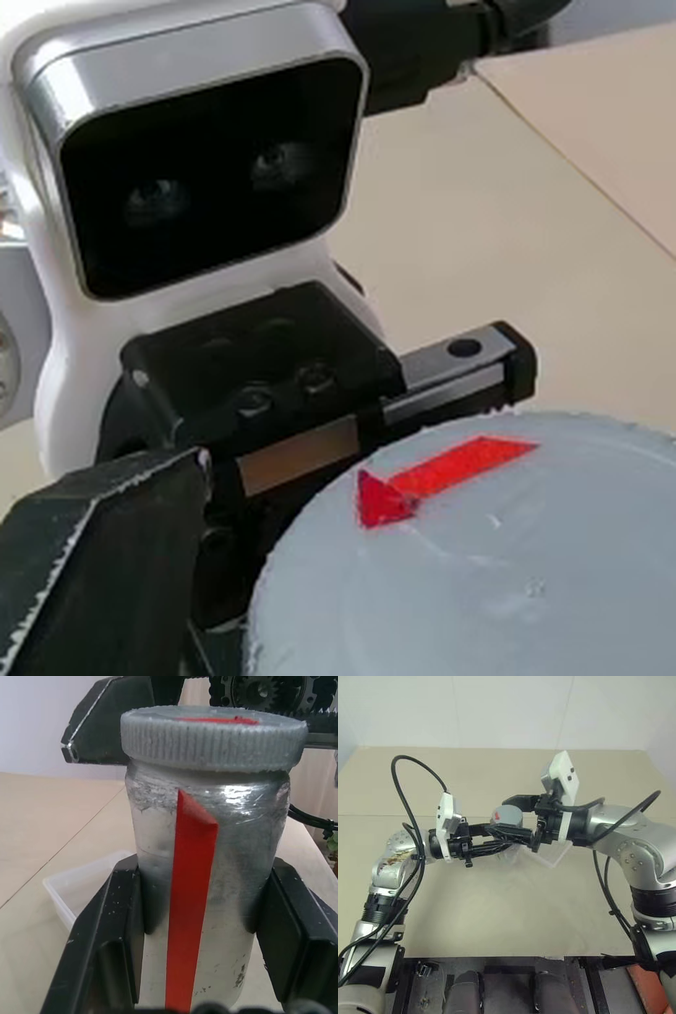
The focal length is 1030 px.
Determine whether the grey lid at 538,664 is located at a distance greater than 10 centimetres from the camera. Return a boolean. False
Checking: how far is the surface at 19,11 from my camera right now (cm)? 13
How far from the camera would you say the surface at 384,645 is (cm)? 8
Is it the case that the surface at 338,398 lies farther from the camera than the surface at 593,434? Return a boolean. True
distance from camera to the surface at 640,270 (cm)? 48
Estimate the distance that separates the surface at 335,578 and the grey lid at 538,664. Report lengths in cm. 2
